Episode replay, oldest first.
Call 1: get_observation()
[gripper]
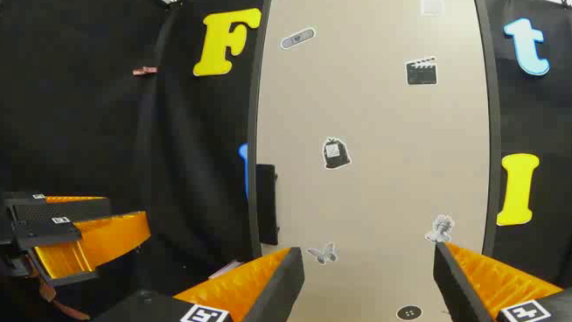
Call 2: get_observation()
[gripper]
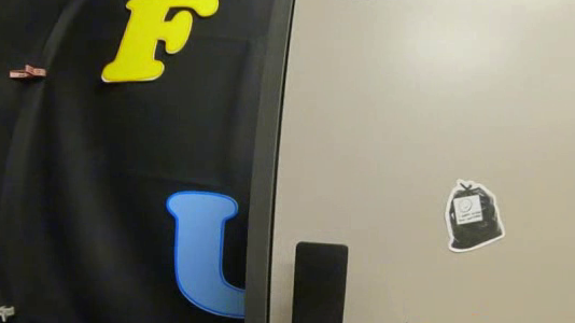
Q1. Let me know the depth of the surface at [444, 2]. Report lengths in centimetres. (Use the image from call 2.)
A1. 22.9 cm

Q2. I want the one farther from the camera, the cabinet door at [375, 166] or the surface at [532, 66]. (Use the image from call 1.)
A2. The surface at [532, 66]

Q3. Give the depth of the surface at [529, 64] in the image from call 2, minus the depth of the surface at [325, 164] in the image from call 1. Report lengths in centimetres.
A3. -19.8 cm

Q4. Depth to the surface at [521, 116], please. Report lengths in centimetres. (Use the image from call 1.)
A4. 68.6 cm

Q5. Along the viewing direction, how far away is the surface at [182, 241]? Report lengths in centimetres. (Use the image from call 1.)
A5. 113.6 cm

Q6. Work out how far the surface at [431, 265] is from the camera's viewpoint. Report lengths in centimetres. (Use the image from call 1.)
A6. 34.5 cm

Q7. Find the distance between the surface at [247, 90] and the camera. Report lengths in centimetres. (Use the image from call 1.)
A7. 95.3 cm

